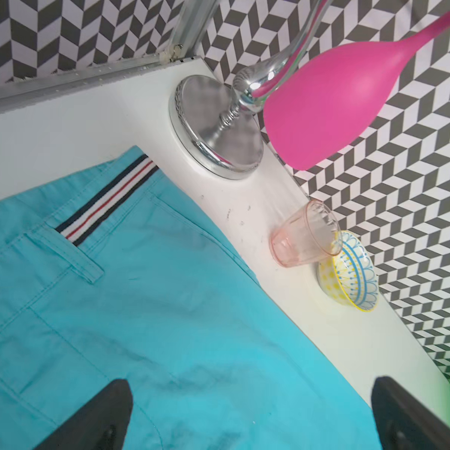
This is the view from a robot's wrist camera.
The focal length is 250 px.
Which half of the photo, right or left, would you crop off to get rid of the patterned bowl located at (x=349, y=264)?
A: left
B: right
B
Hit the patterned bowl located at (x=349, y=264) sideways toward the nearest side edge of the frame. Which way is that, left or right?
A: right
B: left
A
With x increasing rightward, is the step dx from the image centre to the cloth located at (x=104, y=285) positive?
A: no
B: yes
A
